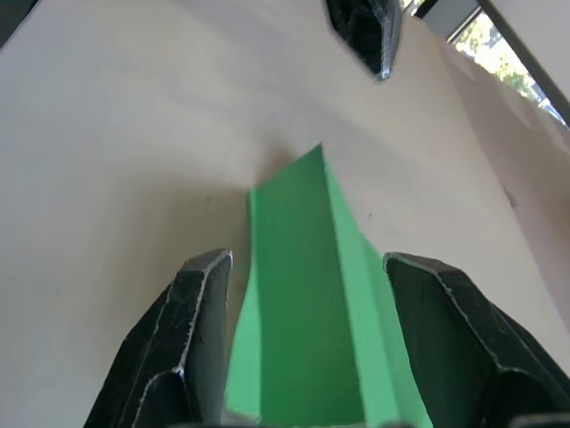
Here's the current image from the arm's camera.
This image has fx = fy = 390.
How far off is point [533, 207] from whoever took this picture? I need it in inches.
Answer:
about 16.0 in
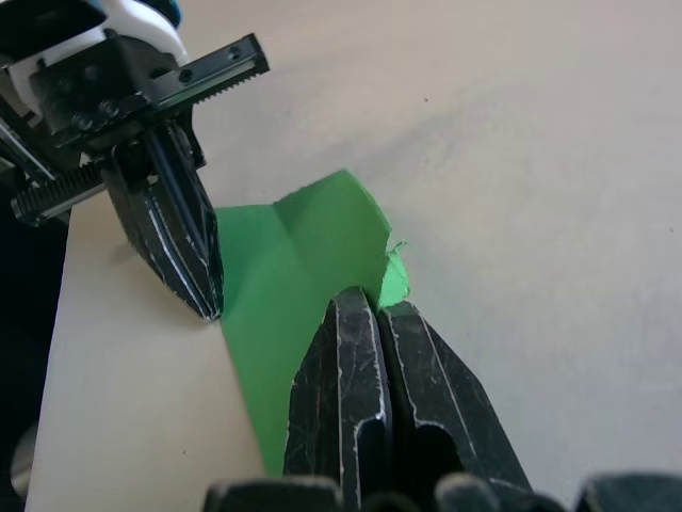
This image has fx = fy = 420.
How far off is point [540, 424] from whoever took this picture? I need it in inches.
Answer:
about 3.9 in
